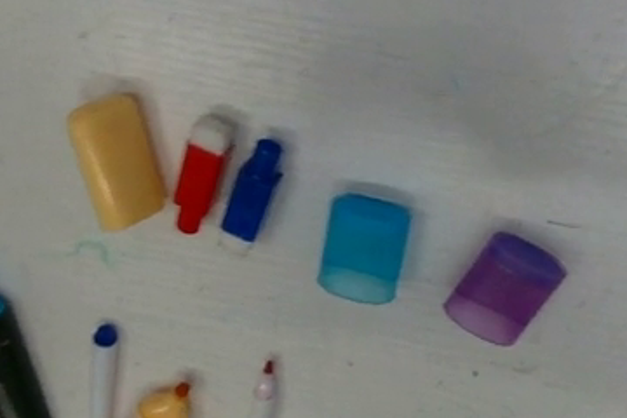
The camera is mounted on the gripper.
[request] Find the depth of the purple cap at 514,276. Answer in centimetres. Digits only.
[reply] 20.6
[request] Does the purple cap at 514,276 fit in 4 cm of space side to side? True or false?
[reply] True
